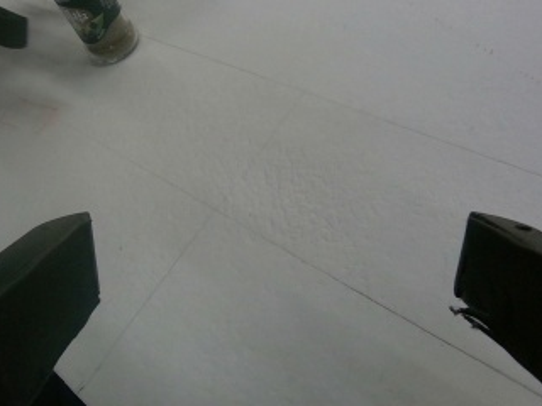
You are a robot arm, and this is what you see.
So how far is the spot at <38, 132> from the spice jar at <99, 26>? In m, please.
Answer:
0.085 metres
Distance of the spice jar at <99, 26> from the lens? In m, please.
Answer:
0.241 metres
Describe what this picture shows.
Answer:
A gripper's two dark fingers are held over a mostly empty, whitish surface marked with thin lines, with part of a small labelled jar visible near the top left.
What's the camera's distance to the spot at <38, 132>? In m, please.
Answer:
0.242 metres
Relative to the spot at <227, 241>, how far back does the spot at <149, 97> sit? In m, please.
Answer:
0.055 metres
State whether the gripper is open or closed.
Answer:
Open
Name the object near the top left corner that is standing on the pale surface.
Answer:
A small clear jar with a green label
